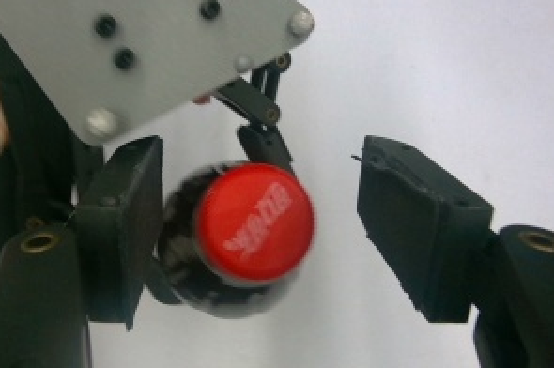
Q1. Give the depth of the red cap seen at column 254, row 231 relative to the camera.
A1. Approximately 11.0 cm

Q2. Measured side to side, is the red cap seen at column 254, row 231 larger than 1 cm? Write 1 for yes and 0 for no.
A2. 1

